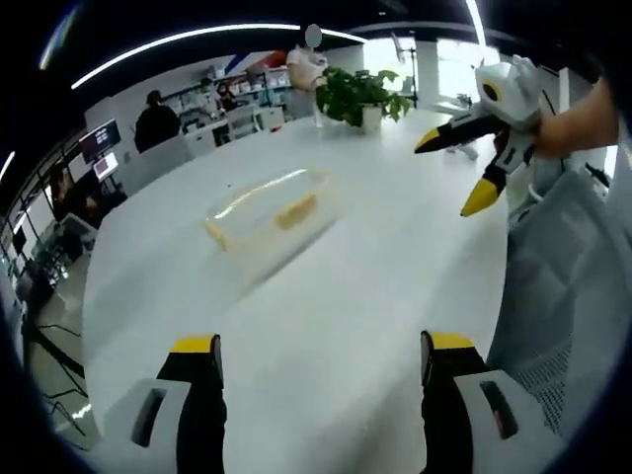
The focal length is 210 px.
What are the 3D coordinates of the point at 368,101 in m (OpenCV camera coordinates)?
(0.174, -0.496, 0.637)

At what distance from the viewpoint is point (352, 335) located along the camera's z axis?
7.43 inches

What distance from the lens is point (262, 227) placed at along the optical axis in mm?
221

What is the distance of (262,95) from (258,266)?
448.3cm

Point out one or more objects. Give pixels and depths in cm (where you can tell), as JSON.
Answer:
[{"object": "smooth white round table", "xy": [335, 296], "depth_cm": 22.6}, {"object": "container", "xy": [268, 210]}, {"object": "leafy green plant", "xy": [356, 91], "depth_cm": 59.9}]

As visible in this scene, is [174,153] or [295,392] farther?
[174,153]

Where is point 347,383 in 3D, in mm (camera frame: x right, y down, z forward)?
(23, 129, 152)

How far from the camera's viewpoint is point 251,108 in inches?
95.87

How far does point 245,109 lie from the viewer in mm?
2387

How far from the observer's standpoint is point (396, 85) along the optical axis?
665mm

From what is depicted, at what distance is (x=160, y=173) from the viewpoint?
2.777 ft

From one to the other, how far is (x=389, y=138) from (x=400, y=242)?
55.7cm

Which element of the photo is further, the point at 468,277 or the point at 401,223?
the point at 401,223

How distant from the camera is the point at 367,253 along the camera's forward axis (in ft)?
0.885

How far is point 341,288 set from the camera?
0.763 ft

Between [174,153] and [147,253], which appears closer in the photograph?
[147,253]

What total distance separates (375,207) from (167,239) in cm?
41.2

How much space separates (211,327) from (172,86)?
550.2 centimetres
